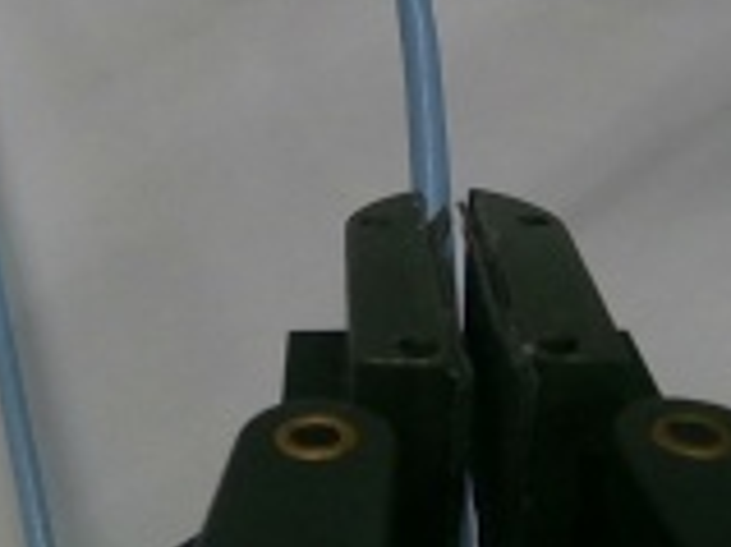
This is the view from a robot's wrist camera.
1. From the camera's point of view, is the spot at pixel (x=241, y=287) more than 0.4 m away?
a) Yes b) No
b) No
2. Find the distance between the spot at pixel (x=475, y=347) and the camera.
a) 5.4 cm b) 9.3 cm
b) 9.3 cm
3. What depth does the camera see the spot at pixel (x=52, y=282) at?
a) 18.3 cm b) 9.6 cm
a) 18.3 cm
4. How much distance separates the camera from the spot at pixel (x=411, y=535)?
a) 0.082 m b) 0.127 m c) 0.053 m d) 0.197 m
a) 0.082 m
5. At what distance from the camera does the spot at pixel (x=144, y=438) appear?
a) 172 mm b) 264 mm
a) 172 mm
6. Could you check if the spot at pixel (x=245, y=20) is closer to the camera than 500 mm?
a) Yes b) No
a) Yes
